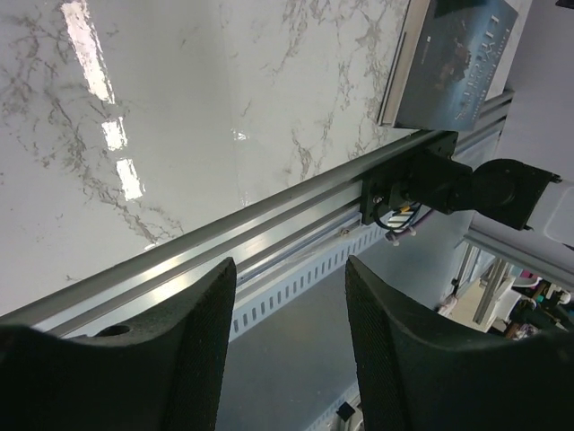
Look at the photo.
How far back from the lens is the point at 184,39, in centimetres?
19.8 centimetres

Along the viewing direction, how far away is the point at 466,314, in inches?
52.9 inches

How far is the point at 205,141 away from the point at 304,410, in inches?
18.9 inches

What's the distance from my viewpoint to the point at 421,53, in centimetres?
32.6 centimetres

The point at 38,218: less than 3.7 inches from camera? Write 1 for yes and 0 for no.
0

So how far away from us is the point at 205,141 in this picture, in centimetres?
23.5 centimetres

